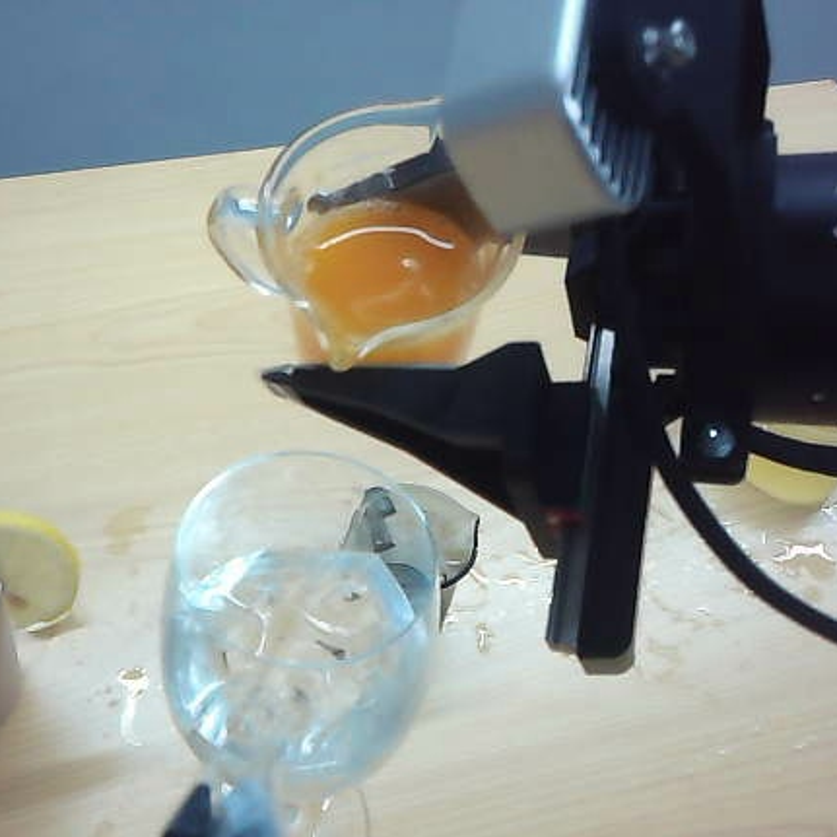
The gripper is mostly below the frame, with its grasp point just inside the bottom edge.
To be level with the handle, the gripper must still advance 0.159 metres.
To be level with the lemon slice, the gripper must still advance 0.205 metres.
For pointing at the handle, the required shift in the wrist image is up.
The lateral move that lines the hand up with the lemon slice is 0.098 metres left.
